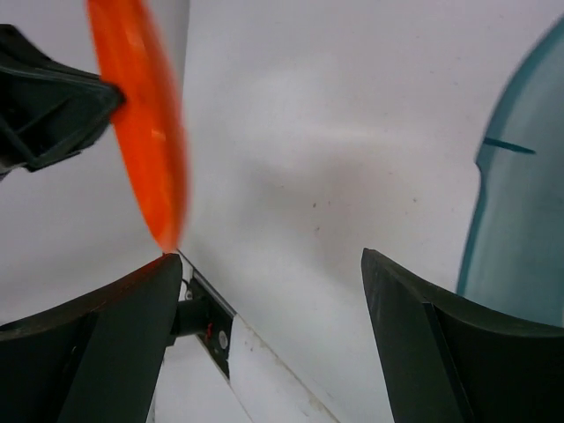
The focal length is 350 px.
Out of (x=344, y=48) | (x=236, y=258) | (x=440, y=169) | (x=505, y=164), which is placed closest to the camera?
(x=505, y=164)

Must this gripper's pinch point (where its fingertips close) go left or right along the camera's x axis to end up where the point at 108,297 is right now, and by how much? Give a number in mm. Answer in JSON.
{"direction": "left", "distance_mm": 43}

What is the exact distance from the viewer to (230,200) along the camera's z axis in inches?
22.43

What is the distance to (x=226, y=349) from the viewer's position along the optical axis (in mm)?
570

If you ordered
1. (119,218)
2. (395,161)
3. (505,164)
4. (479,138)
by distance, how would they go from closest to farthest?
(505,164), (479,138), (395,161), (119,218)

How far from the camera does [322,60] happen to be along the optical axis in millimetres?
378

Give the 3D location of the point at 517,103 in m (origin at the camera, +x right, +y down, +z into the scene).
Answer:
(0.097, -0.046, 0.142)

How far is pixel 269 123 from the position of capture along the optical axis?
1.546 feet

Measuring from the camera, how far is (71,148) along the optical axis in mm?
263

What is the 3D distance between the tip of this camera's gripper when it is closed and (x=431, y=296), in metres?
0.072

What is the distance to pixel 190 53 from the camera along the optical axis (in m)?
0.752

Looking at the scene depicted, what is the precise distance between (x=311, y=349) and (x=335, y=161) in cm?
20.9

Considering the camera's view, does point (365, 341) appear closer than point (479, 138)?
No

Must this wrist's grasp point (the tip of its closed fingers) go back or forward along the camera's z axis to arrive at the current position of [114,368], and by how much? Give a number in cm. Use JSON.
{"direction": "back", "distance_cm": 5.9}

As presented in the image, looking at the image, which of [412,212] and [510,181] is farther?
[412,212]

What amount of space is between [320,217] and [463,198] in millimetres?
160

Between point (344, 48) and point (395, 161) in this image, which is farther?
point (344, 48)

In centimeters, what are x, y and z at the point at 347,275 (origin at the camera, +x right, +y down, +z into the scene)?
(6.3, 6.0, 34.3)

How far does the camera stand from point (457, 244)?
24.9 centimetres

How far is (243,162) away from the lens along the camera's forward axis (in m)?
0.531

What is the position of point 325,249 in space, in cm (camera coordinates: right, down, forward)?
(4.5, 3.8, 37.2)

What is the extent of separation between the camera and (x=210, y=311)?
62.2 cm

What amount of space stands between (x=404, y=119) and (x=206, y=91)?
0.479 metres

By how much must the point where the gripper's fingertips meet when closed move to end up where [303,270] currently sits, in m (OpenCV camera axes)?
(0.028, 0.045, 0.254)

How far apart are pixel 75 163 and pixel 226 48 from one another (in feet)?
1.379

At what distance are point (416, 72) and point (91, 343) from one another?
0.288 m

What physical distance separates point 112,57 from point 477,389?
9.36 inches
